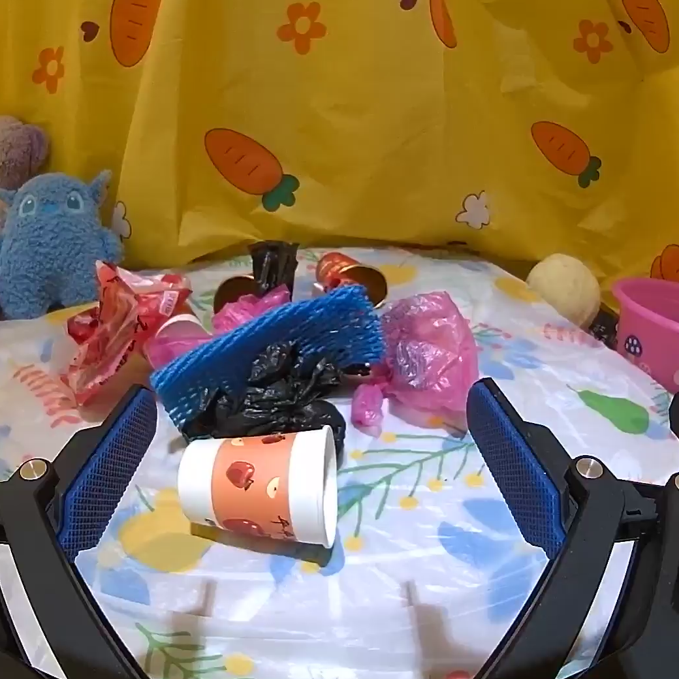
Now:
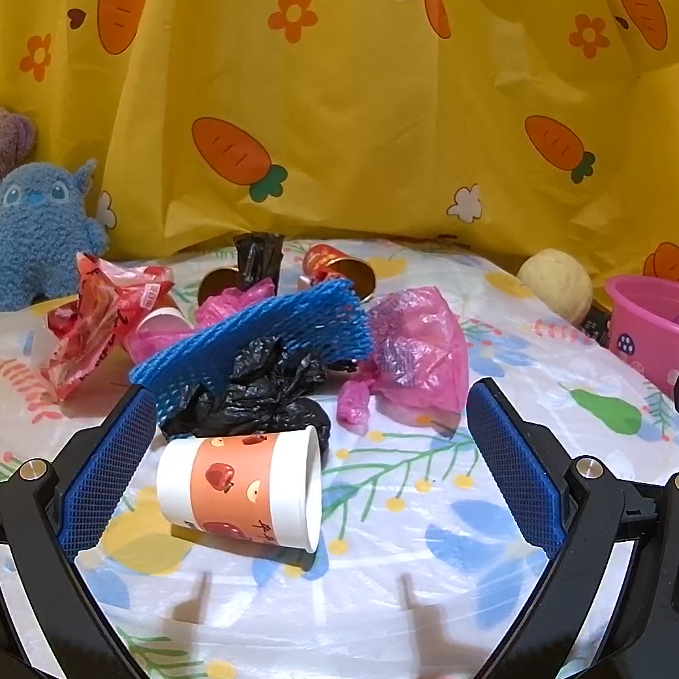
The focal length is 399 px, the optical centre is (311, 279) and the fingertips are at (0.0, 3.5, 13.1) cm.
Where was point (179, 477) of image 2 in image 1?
[200, 476]
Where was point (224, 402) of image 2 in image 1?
[242, 404]
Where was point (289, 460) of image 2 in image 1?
[307, 459]
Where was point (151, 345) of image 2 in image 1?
[170, 351]
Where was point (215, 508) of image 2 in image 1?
[236, 506]
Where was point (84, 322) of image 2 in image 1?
[104, 329]
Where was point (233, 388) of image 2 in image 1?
[251, 390]
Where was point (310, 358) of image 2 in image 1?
[325, 362]
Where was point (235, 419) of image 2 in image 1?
[253, 420]
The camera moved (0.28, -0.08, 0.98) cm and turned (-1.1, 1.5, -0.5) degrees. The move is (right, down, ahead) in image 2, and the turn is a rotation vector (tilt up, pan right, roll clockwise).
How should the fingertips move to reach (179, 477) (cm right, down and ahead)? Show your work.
In image 1: (200, 476)
Lens distortion: too large to triangulate
Depth ≈ 17.5 cm
Right of the camera ≈ -6.7 cm
Down from the camera ≈ 10.0 cm
Offset = (right, down, depth) - fingertips = (-6.7, 10.0, 17.5) - (0.0, 3.5, 13.1) = (-6.7, 6.5, 4.4) cm
Would closing now pinch that exact spot? no
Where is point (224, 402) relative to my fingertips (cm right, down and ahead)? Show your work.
In image 1: (242, 404)
Lens distortion: small
Without the rotation = (242, 404) rotated by (1.1, -1.5, 0.5) degrees = (231, 396)
Disparity in x = 231 - 224 = 7 px, too small to triangulate
Depth ≈ 23.4 cm
Right of the camera ≈ -5.4 cm
Down from the camera ≈ 7.6 cm
Offset = (right, down, depth) - fingertips = (-5.4, 7.6, 23.4) - (0.0, 3.5, 13.1) = (-5.4, 4.1, 10.3) cm
Would closing now pinch that exact spot? no
